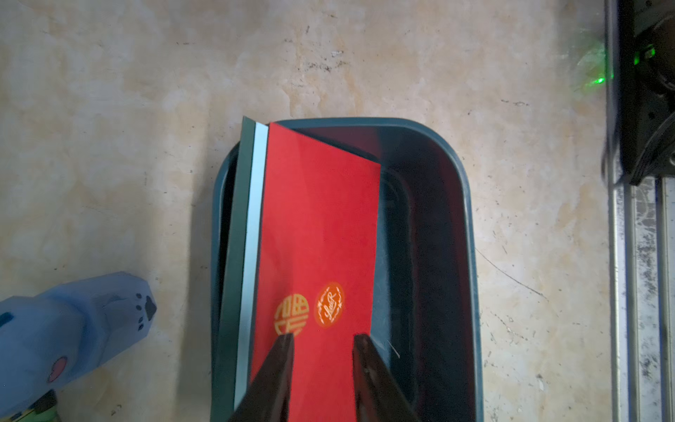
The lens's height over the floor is 21.6 cm.
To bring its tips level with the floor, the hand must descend 11.7 cm.
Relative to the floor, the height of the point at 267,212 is 8.3 cm.
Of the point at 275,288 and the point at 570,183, the point at 570,183 is lower.
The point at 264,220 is 8.4 cm above the floor.
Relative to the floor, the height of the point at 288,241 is 7.4 cm.
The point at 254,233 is 8.7 cm above the floor.
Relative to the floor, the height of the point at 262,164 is 8.6 cm.
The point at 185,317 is 0.0 cm above the floor.
